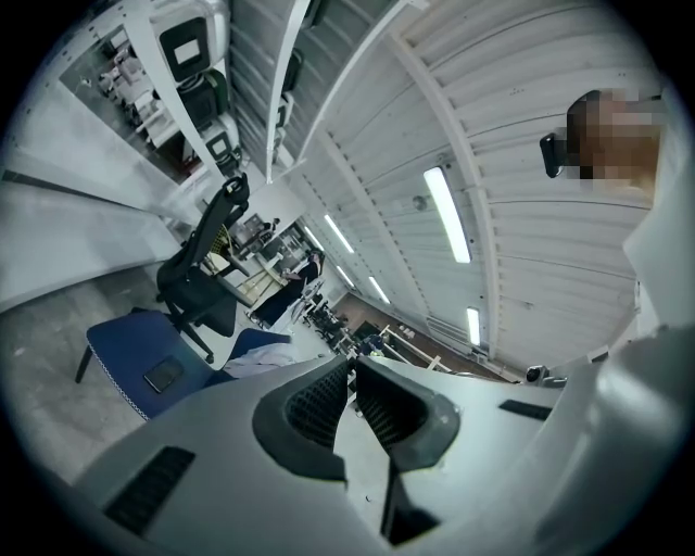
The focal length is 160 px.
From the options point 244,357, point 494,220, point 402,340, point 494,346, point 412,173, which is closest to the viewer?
point 244,357

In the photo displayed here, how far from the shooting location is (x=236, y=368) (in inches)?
11.97

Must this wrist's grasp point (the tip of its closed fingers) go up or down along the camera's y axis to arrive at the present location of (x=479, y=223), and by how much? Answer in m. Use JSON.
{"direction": "up", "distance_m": 0.634}

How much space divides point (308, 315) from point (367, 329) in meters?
1.810

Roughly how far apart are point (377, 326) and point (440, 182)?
14.210ft

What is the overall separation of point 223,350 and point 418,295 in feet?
13.330

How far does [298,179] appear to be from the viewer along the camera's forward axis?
4.162 meters

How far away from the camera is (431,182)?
1.426 meters

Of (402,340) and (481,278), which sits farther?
(402,340)

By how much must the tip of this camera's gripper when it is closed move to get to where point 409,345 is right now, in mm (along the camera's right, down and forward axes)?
(1675, 1910, 4156)

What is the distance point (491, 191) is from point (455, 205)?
0.450 meters

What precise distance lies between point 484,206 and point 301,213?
15.389 ft

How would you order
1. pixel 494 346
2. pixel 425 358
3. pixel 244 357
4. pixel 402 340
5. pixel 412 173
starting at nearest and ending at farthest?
pixel 244 357, pixel 412 173, pixel 494 346, pixel 425 358, pixel 402 340

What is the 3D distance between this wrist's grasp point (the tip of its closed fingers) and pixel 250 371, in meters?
0.335

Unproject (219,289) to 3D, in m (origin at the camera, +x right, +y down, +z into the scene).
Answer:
(-0.654, 0.067, 0.702)

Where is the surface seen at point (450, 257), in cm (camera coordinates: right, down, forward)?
(164.4, -29.9, 245.3)

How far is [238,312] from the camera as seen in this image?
2019mm

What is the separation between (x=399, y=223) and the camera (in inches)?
112.50

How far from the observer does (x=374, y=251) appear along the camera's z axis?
424.9cm

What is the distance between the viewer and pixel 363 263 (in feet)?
16.779

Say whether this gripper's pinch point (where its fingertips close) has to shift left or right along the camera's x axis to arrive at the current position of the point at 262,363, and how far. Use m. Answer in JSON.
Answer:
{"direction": "left", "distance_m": 0.208}

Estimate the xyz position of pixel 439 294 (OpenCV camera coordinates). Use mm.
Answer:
(2015, 424, 3437)

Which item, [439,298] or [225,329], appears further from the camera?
[439,298]

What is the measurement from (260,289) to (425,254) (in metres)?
2.923

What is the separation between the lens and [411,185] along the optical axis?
6.756 feet

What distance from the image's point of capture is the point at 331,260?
473.5 centimetres

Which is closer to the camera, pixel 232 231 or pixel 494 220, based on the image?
pixel 494 220
